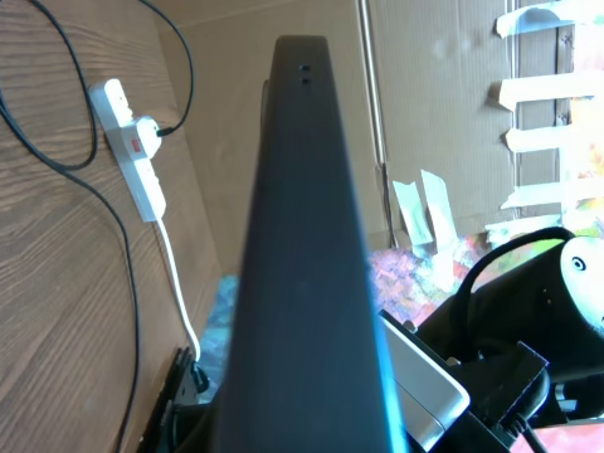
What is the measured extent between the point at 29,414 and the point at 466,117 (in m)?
0.966

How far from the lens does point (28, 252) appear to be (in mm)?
340

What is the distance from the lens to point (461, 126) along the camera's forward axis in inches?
38.07

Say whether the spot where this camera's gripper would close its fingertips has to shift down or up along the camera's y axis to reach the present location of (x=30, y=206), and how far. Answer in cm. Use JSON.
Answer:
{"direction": "up", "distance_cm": 5.2}

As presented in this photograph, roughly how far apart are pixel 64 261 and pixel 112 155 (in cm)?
19.6

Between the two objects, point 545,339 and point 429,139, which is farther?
point 429,139

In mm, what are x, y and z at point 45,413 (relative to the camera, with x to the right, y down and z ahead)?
(-217, 159, 327)

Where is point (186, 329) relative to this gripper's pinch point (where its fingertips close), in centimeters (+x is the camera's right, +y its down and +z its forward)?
(-19.2, 14.5, 60.2)

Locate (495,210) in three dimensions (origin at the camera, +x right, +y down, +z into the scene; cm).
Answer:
(47.3, -3.9, 104.6)

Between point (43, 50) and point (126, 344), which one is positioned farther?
point (126, 344)

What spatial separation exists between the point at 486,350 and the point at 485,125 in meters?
0.877

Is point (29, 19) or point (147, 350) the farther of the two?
point (147, 350)

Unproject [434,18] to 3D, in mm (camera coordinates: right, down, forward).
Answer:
(278, -440, 883)

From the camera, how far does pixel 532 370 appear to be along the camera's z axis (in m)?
0.144

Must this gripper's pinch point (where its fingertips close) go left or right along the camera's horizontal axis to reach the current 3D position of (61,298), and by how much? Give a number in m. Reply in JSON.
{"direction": "left", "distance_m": 0.223}

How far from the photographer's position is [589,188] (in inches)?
40.87

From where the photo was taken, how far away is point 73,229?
0.416 meters

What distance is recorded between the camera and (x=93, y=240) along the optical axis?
45.2 centimetres

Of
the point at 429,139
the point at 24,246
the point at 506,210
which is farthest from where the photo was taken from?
the point at 506,210

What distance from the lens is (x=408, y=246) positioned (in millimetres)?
1068

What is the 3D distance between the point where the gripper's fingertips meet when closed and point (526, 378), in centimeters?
9.8

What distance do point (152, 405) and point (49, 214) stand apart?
0.294 meters

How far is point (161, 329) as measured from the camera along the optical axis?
59.9 cm

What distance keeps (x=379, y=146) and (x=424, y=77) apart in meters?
0.176

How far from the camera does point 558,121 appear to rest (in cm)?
97.7

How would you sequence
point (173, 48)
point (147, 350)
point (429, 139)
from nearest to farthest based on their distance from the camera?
point (147, 350)
point (173, 48)
point (429, 139)

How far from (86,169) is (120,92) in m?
0.137
